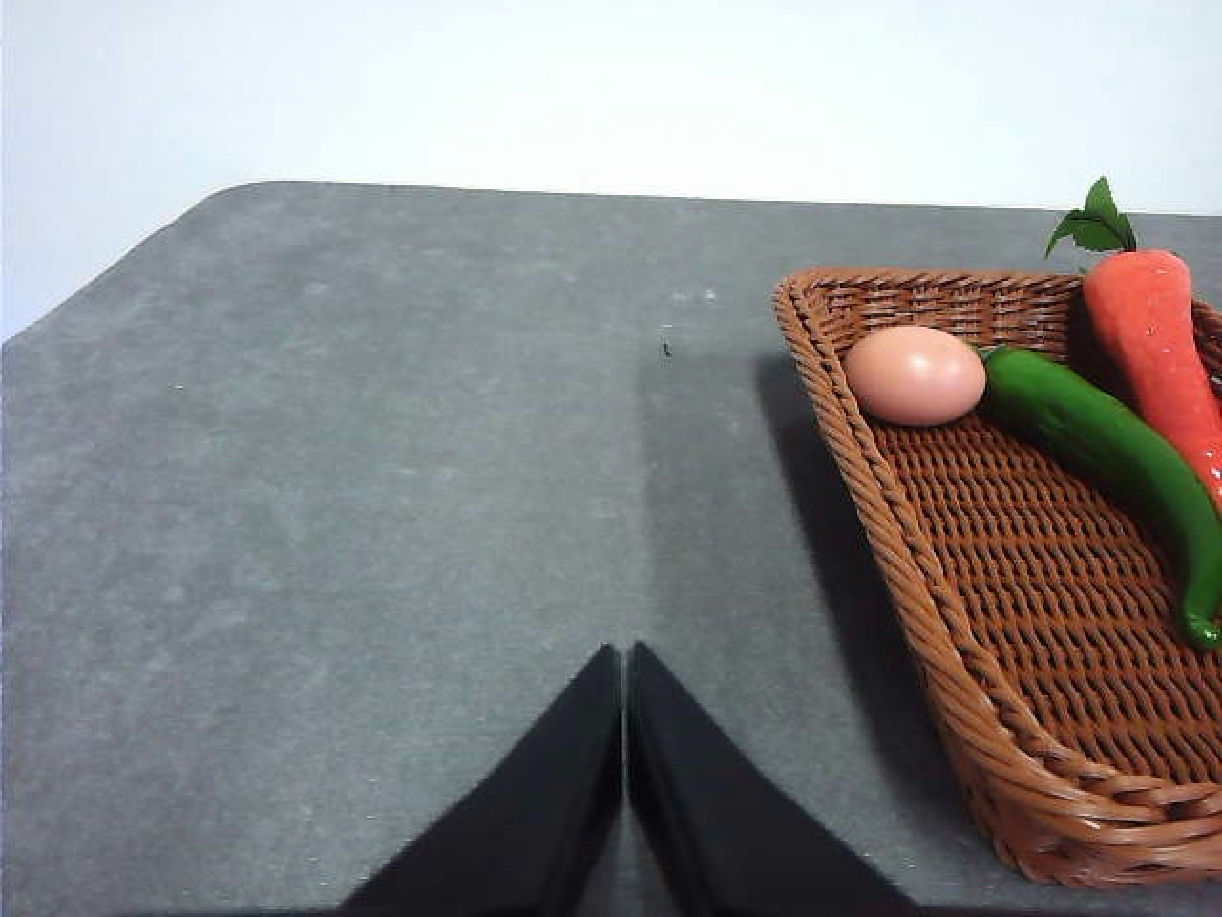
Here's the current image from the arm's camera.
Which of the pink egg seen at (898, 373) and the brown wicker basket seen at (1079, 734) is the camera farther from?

The pink egg.

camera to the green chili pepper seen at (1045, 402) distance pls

38.3 cm.

